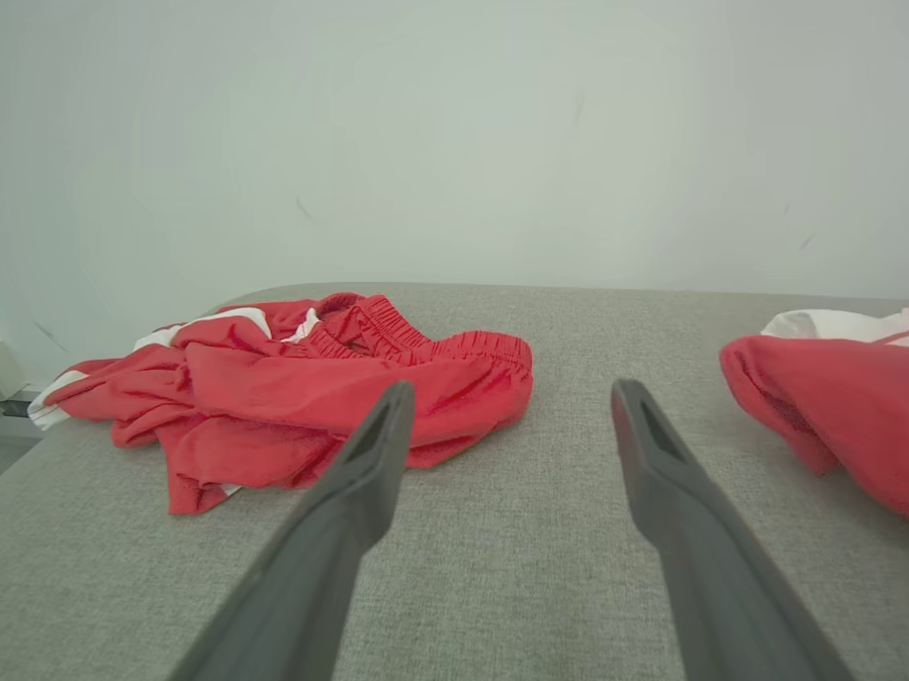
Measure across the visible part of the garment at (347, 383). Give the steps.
Real span: about 23.2 cm
Edge pixels: (112, 430), (528, 347)
Span in the image = sqrt((528 - 112)^2 + (430 - 347)^2) = 424 px
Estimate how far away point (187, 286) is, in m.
0.66
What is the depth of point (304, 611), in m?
0.06
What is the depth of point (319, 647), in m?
0.07
